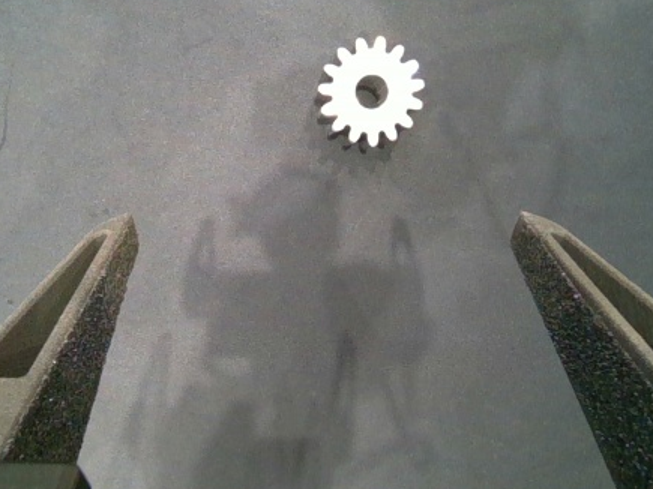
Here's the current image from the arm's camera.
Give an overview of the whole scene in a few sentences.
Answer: A view from above shows a plain gray surface with a single white gear near the top. Two speckled gripper fingers with hollow cutouts come in from the left and right edges. A soft, dark shadow falls across the middle and lower part of the surface.
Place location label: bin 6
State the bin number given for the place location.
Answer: The place location is bin 6.
Straight-line distance, the surface at (285, 66) to the surface at (374, 86)? Use cm.
Answer: A straight line from the surface at (285, 66) to the surface at (374, 86) would be 4.9 centimetres long.
dist the surface at (125, 21) to the surface at (77, 227)? Use cm.
Answer: A straight line from the surface at (125, 21) to the surface at (77, 227) would be 11.3 centimetres long.
I want to know how far the point seen at (371, 92) is from the surface at (638, 60). Use cm.
Answer: A string stretched from the point seen at (371, 92) to the surface at (638, 60) would measure 14.3 centimetres.
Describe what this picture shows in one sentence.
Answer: A white toothed gear with a round hole in its center lies on a plain gray surface, with two gripper fingers reaching in from the sides.
Give me the range from the camera to the surface at (125, 21). Use cm.
Answer: From the viewpoint of this photo, the surface at (125, 21) is 24.7 centimetres away.
